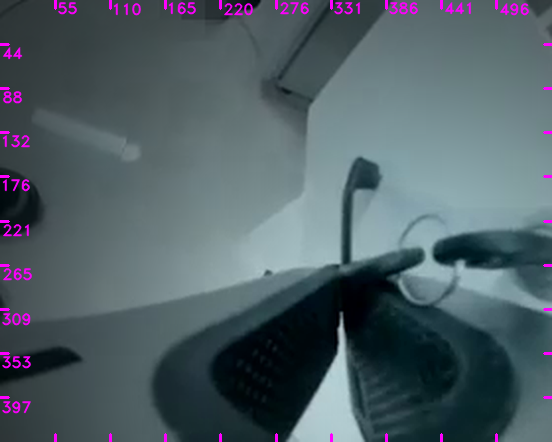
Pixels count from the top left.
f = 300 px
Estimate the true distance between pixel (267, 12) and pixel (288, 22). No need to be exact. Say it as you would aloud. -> Three hundred seventy-five millimetres
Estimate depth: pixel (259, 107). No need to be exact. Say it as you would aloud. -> Seven hundred seventy-six millimetres
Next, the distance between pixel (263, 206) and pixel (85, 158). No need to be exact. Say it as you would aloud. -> Three hundred ninety-seven millimetres
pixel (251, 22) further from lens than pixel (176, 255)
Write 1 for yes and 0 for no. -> 1
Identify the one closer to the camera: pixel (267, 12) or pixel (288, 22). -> Pixel (288, 22)
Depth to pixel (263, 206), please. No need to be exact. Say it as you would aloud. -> Seven hundred thirteen millimetres
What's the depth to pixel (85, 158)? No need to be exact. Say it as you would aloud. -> Five hundred ninety-seven millimetres
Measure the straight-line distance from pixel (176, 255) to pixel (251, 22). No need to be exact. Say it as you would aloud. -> Seven hundred forty-seven millimetres
